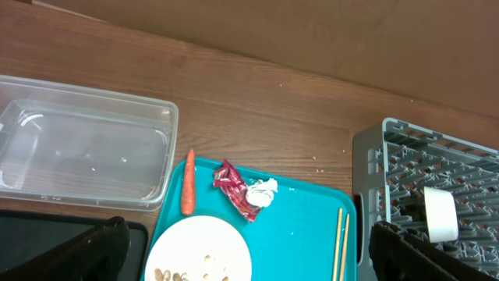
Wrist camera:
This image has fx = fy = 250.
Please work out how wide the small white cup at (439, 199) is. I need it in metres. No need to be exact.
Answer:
About 0.06 metres
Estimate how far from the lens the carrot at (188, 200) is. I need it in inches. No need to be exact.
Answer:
About 19 inches
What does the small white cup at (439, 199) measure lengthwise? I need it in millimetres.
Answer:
About 101 millimetres
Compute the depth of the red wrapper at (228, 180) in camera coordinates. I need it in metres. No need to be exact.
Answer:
About 0.51 metres
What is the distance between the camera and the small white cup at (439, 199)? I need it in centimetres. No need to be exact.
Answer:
About 52 centimetres
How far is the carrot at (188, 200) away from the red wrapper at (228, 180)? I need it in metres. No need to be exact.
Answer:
About 0.08 metres
